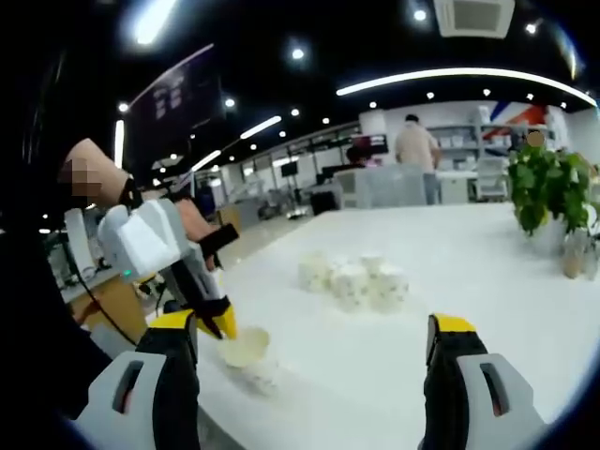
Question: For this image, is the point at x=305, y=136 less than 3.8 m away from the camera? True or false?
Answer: false

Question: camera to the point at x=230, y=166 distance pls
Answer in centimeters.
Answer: Depth: 538.7 cm.

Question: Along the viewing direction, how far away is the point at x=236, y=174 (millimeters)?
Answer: Maybe 5422 mm.

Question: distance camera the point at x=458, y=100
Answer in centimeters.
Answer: Somewhere near 302.2 cm.

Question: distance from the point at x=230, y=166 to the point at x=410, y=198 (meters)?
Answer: That's roughly 5.502 m.

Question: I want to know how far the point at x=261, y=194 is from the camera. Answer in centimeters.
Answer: Depth: 522.4 cm.

